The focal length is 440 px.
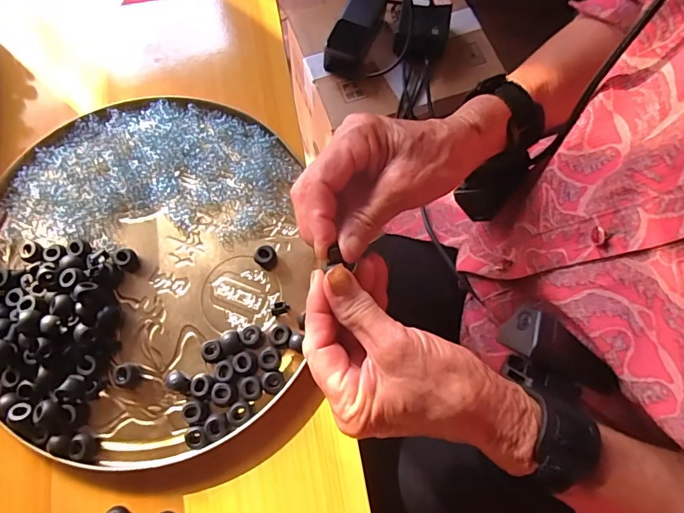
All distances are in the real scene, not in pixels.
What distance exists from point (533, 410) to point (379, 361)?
8.9 cm

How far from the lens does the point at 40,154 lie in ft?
1.204

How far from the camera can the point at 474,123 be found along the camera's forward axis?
28.9 cm

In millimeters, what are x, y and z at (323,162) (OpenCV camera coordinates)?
(-12, -57, 267)

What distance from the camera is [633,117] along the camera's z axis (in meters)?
0.268

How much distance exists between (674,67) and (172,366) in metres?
0.364

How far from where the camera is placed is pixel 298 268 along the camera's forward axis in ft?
1.164

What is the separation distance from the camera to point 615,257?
0.277 metres

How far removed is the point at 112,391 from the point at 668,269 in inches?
14.48

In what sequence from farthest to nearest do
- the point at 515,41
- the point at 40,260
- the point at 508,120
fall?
the point at 515,41
the point at 40,260
the point at 508,120

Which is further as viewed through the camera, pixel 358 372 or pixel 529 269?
pixel 529 269

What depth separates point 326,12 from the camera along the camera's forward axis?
0.724m

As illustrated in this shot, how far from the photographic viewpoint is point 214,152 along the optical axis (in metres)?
0.374

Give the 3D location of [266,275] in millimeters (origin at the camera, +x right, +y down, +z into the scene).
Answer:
(-62, 15, 352)

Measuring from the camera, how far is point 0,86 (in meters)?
0.426

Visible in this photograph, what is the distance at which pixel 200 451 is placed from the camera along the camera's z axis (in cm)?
30.4

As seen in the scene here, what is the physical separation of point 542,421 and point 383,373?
9.0 cm

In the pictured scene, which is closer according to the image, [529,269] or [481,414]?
[481,414]

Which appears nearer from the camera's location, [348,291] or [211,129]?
[348,291]

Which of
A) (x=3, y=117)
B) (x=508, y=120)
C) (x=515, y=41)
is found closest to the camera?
(x=508, y=120)

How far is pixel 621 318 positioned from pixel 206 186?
308 mm

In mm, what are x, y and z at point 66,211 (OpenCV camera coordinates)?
(-230, -37, 352)

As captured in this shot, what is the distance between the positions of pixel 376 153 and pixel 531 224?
13.2cm
